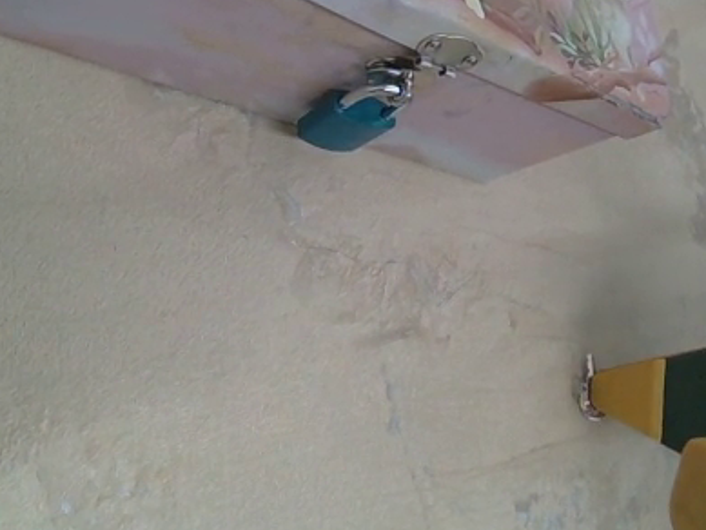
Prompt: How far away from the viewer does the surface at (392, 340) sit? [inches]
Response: It's 10.7 inches away.

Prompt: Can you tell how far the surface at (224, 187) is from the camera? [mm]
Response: About 232 millimetres.

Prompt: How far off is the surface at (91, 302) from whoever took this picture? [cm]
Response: Looks like 19.5 centimetres.

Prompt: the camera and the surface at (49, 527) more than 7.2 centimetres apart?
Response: yes

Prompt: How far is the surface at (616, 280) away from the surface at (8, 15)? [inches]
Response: It comes to 12.9 inches.

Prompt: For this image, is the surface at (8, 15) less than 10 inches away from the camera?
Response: yes

